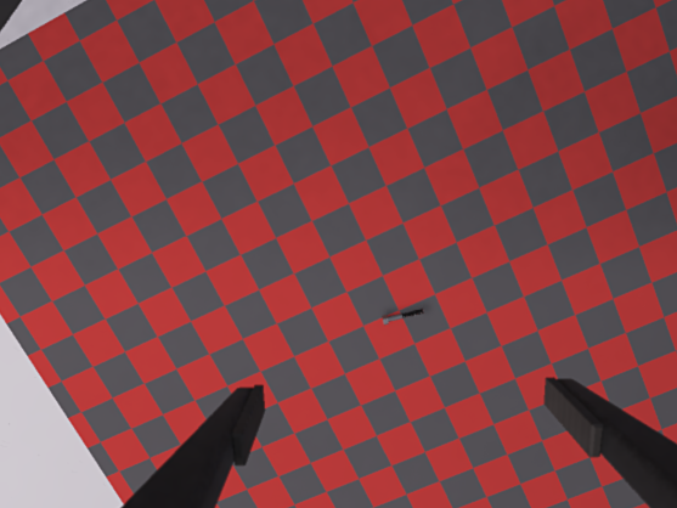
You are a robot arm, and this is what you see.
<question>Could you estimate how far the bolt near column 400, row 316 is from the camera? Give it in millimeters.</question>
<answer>I'd estimate 210 mm.</answer>
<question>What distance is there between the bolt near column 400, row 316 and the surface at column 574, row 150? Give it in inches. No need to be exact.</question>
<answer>Close to 5 in.</answer>
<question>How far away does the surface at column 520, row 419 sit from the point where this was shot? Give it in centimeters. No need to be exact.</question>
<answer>Close to 22 cm.</answer>
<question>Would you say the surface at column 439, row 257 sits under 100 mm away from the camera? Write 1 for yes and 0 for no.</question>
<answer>0</answer>
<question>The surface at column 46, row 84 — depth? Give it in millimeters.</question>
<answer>It's about 199 mm away.</answer>
